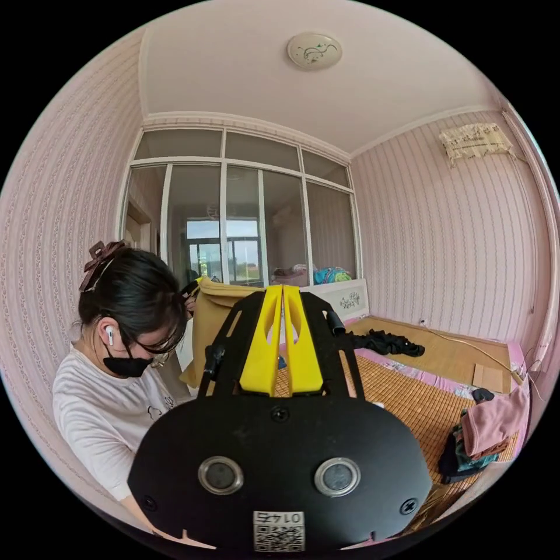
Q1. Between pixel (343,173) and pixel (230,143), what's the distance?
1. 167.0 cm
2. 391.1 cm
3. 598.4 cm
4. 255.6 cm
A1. 1.

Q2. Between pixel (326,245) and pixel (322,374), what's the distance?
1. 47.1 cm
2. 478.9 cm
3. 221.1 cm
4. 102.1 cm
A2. 3.

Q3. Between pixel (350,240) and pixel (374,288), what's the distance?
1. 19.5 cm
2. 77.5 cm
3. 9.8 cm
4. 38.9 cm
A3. 2.

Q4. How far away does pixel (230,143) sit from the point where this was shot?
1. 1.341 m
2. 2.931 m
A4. 1.

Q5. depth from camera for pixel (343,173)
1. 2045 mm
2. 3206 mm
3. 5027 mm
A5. 1.

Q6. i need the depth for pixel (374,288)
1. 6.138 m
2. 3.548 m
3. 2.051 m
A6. 3.

